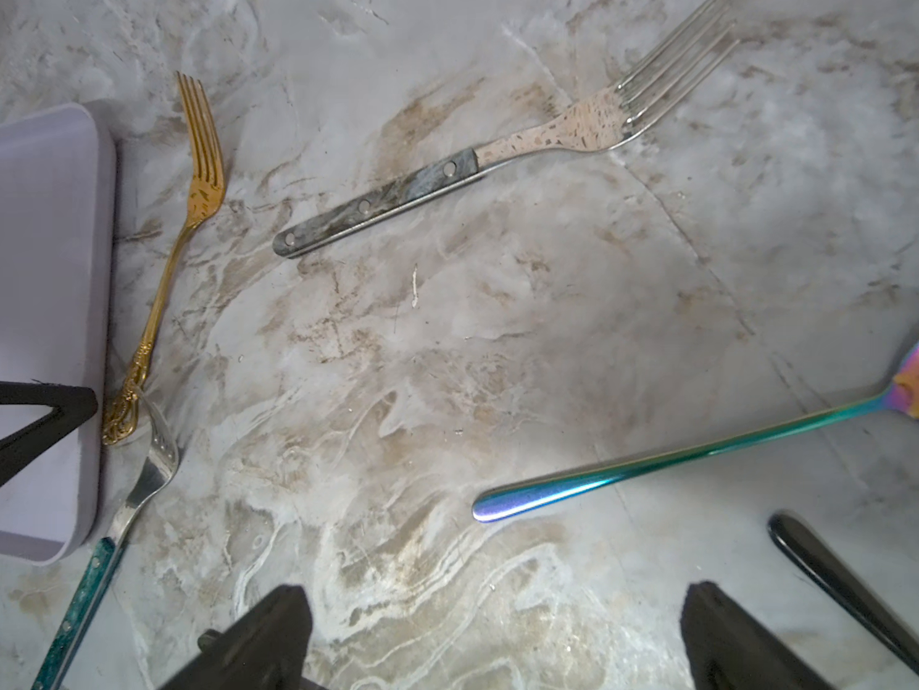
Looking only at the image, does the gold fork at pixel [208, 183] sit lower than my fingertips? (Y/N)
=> N.
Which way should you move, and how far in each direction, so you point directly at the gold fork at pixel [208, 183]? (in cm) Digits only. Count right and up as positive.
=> -16.7, 7.0
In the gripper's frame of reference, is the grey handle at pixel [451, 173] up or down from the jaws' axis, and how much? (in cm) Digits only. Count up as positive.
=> 7.7
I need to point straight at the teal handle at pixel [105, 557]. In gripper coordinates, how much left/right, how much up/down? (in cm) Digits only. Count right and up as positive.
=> -22.8, -11.0
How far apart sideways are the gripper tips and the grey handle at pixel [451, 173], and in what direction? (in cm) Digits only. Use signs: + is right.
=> -2.3
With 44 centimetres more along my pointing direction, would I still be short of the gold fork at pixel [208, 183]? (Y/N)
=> N.
